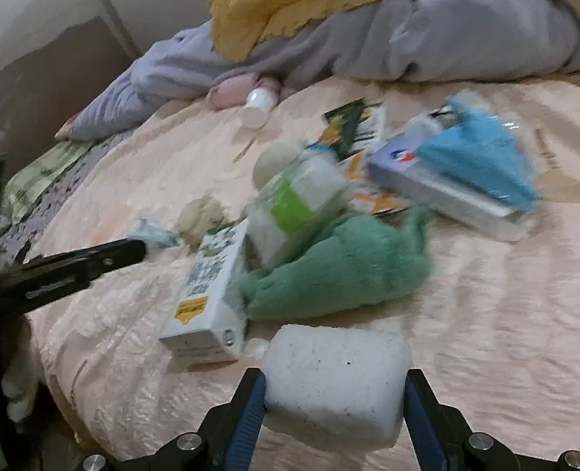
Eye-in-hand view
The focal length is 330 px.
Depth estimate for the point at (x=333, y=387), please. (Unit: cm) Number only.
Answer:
9.9
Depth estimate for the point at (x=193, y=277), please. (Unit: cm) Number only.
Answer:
23.5
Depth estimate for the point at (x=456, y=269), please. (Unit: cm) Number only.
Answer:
18.6
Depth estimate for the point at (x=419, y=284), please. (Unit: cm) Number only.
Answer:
17.2
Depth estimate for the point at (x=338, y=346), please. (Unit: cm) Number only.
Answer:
11.1
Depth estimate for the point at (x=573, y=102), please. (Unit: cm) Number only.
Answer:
22.0
